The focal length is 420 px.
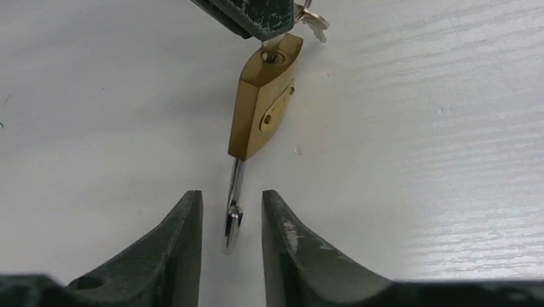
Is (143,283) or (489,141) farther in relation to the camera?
(489,141)

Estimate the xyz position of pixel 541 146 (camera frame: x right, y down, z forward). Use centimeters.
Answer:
(8.7, -0.2, 14.2)

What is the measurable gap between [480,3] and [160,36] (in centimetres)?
12.4

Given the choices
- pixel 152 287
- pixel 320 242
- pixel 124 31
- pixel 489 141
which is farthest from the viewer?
pixel 124 31

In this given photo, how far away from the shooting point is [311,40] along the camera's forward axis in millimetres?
163

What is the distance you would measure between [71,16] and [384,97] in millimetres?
149

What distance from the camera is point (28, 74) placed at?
20.2 centimetres

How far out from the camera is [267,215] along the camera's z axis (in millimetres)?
126

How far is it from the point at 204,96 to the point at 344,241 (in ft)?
0.26

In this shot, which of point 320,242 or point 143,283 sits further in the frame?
point 320,242

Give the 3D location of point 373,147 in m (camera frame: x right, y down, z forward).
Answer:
(0.036, -0.002, 0.157)

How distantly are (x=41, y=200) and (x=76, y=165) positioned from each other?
1.11 inches

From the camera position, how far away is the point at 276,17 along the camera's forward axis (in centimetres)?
11.3

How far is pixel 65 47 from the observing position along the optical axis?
195 mm

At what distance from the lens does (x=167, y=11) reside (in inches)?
7.08

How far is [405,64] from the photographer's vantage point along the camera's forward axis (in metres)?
0.15

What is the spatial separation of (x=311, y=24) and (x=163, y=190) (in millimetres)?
92

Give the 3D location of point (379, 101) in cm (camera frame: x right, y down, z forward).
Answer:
(3.8, -1.9, 15.6)

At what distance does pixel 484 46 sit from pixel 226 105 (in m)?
0.10

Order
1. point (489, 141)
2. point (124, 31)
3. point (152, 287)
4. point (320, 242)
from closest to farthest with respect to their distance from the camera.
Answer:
point (152, 287)
point (320, 242)
point (489, 141)
point (124, 31)

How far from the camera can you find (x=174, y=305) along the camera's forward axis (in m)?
0.08

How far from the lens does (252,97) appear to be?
0.13 meters

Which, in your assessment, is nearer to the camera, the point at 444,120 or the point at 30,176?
the point at 444,120
